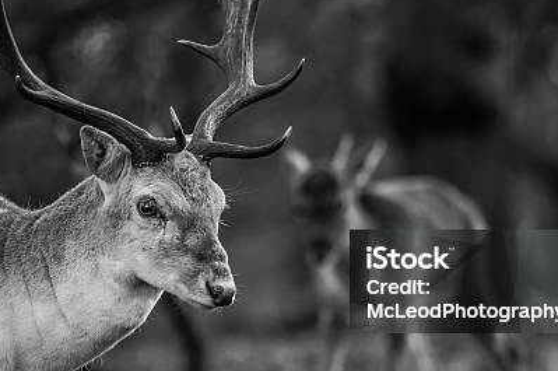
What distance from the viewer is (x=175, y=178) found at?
9.73 m

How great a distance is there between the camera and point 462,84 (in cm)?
2574

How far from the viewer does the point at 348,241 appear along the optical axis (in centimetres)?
1808

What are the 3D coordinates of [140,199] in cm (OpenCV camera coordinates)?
(-59, 6, 965)

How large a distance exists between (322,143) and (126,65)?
17624 mm

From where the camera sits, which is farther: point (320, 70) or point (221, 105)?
point (320, 70)

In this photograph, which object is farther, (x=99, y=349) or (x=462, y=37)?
(x=462, y=37)

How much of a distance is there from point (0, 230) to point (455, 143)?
1569 cm

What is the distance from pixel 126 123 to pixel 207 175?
42 cm

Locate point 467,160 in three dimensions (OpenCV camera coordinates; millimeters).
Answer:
(2158, -288, 25834)

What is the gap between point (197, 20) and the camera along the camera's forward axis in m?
29.2

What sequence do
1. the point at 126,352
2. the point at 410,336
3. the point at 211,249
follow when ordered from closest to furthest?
the point at 211,249, the point at 410,336, the point at 126,352

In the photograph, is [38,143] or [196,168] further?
[38,143]

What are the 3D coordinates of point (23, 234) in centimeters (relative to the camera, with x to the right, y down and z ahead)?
(-117, 22, 1036)

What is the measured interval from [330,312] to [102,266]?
891 centimetres

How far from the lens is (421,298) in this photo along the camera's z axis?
47.5 feet

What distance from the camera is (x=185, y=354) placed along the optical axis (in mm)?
20840

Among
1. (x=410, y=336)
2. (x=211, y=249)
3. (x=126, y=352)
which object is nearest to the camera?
(x=211, y=249)

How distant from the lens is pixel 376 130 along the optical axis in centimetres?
4010

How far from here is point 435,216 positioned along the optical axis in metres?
18.2

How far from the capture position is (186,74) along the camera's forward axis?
93.3 ft

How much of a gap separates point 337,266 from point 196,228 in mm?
8694

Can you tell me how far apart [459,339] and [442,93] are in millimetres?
7268
